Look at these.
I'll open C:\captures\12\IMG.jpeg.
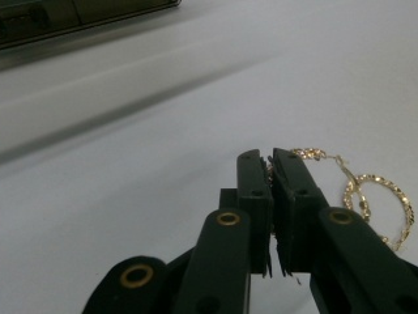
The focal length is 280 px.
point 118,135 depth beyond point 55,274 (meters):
0.040
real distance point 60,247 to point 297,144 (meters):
0.142
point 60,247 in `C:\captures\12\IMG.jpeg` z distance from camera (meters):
0.142
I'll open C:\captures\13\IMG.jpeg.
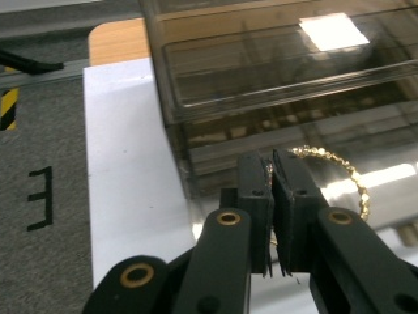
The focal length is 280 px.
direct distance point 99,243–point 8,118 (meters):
1.101
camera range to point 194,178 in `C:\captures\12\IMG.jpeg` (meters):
0.164
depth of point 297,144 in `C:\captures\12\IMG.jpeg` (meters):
0.179
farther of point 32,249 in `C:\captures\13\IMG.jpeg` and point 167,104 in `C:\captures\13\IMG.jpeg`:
point 32,249 in `C:\captures\13\IMG.jpeg`
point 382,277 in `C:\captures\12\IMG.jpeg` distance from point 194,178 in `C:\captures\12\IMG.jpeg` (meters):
0.121
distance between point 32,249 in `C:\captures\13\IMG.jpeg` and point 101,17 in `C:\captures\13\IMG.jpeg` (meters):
1.014
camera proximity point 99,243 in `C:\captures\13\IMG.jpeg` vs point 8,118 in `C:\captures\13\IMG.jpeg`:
point 99,243 in `C:\captures\13\IMG.jpeg`
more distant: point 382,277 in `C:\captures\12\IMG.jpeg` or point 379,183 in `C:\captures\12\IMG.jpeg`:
point 379,183 in `C:\captures\12\IMG.jpeg`
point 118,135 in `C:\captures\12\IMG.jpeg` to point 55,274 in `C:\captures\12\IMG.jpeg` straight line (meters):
0.079
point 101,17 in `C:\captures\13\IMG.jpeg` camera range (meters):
1.334
